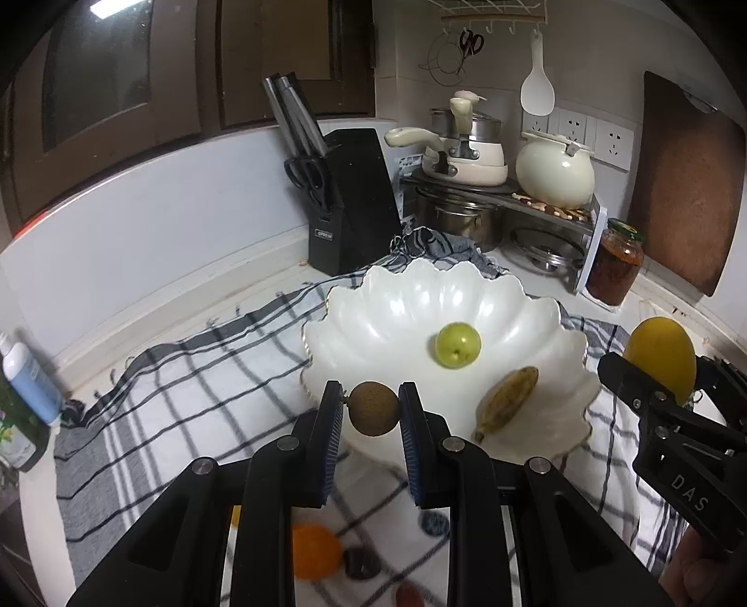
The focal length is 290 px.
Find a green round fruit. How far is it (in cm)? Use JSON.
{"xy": [457, 342], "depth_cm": 27.5}
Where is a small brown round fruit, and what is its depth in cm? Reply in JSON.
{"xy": [372, 403], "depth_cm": 11.0}
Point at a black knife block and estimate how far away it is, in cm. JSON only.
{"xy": [356, 235], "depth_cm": 43.5}
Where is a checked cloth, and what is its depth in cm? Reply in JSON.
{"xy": [219, 392], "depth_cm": 28.3}
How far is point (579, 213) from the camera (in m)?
0.39
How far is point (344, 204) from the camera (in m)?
0.39
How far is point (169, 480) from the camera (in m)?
0.19
